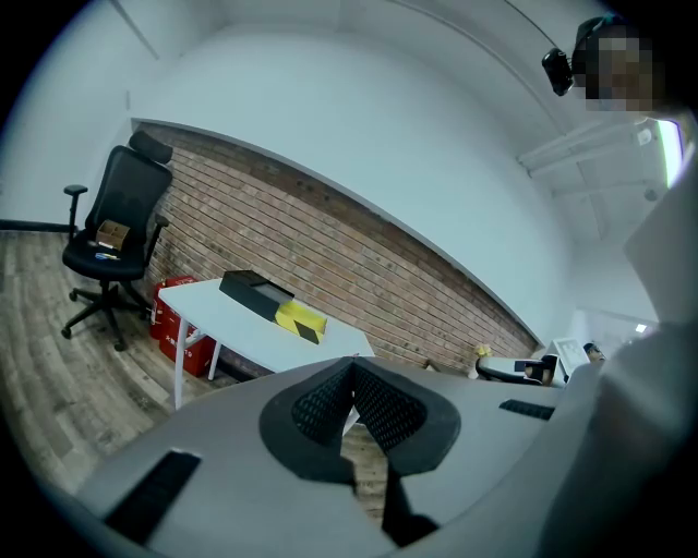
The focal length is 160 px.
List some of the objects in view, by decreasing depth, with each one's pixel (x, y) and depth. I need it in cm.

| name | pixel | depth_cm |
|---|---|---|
| yellow flower | [481, 350] | 104.5 |
| black and yellow box | [259, 294] | 54.8 |

